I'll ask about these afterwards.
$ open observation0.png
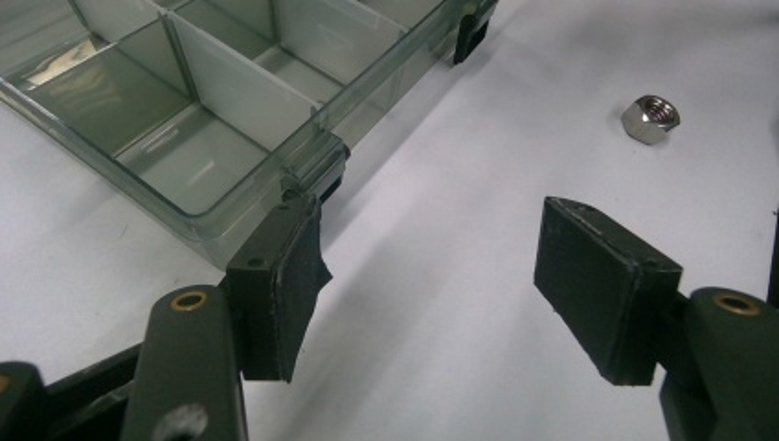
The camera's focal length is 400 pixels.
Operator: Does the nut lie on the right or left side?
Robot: right
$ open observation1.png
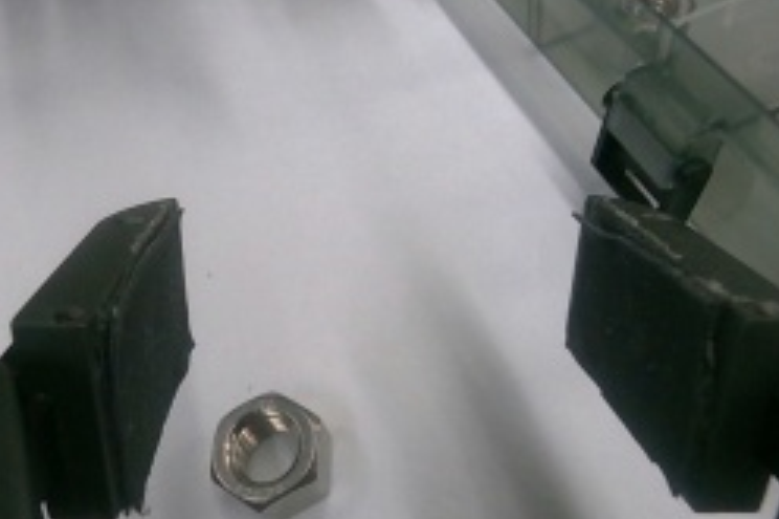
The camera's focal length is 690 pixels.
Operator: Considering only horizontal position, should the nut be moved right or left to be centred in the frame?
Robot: right
